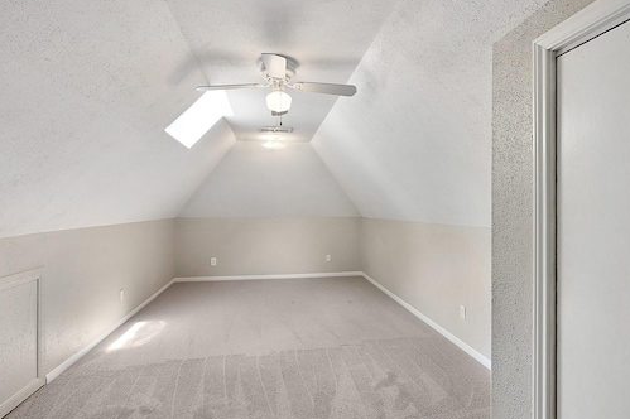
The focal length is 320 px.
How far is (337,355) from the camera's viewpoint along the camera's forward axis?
2679mm

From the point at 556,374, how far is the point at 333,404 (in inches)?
56.9

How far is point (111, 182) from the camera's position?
2.64m

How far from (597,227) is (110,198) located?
325cm

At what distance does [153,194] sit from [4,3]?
9.08 feet

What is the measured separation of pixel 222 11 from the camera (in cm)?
165

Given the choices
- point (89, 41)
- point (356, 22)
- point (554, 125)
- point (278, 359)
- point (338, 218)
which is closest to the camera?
point (554, 125)

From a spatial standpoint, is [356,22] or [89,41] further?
[356,22]

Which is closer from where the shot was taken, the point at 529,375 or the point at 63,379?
the point at 529,375

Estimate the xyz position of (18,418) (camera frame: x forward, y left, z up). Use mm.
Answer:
(1921, 1773, -1253)

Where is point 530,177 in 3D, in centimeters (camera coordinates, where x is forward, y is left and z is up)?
(97, -66, 10)

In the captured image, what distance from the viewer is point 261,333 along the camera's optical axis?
10.5 feet

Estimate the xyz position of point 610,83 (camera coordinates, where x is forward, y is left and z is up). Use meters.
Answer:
(0.79, -0.73, 0.31)

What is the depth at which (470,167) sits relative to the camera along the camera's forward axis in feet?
6.88

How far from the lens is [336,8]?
5.32 feet

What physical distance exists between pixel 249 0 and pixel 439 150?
1493 mm

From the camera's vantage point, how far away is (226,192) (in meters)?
5.21

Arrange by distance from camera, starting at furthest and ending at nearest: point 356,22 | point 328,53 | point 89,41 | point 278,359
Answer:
point 278,359
point 328,53
point 356,22
point 89,41

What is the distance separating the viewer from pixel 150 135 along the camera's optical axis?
2.58 meters

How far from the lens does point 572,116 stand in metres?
0.87

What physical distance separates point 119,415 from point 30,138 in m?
1.64

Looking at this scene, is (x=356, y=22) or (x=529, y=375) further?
(x=356, y=22)

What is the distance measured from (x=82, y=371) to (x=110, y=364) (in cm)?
18
